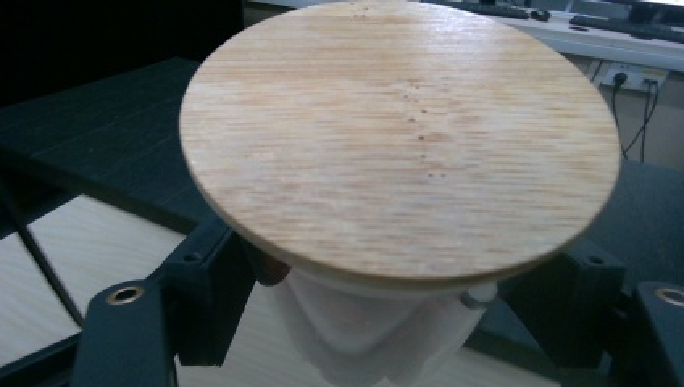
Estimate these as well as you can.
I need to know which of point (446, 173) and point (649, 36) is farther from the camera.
point (649, 36)

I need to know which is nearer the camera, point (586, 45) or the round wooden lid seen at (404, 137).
round wooden lid seen at (404, 137)

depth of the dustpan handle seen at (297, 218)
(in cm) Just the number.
No dustpan handle visible

